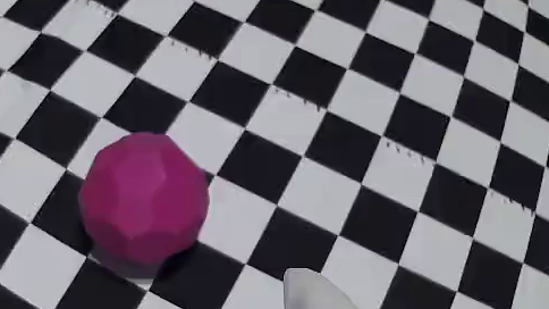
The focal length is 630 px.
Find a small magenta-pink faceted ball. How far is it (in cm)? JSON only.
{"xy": [143, 197], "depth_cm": 14.6}
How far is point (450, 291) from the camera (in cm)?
17.3
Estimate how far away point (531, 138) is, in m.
0.20
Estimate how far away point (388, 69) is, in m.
0.21
